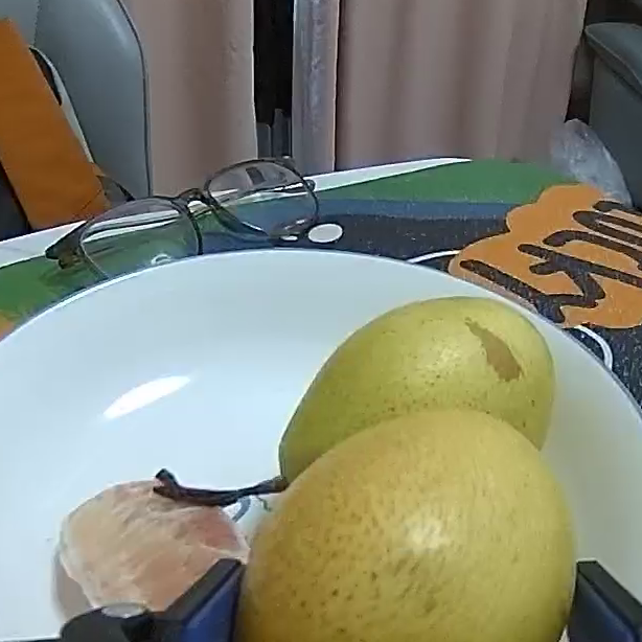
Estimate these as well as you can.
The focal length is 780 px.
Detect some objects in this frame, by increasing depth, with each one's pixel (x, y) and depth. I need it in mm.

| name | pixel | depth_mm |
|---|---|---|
| green pear | [483, 354] | 187 |
| eyeglasses | [250, 202] | 372 |
| white plastic bag | [576, 151] | 1816 |

